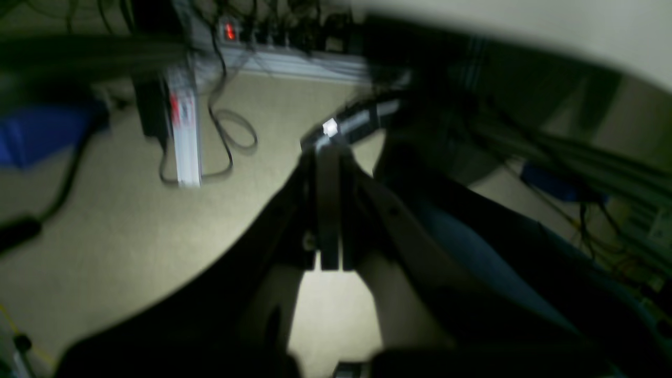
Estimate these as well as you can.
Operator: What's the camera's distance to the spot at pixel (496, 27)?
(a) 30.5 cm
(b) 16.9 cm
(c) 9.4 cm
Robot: (b) 16.9 cm
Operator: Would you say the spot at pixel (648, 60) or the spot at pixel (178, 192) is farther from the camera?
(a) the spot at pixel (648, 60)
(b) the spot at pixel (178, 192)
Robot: (b) the spot at pixel (178, 192)
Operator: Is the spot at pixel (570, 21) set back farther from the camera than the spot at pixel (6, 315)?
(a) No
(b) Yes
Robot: (a) No
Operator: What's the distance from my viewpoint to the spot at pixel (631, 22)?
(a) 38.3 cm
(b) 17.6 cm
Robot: (b) 17.6 cm
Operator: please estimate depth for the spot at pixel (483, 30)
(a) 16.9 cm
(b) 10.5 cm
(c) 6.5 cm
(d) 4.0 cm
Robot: (a) 16.9 cm
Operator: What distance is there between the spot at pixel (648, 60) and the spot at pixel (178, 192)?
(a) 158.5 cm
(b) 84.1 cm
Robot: (b) 84.1 cm
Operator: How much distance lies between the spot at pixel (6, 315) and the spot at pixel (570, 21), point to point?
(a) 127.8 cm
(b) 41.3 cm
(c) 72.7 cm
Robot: (a) 127.8 cm
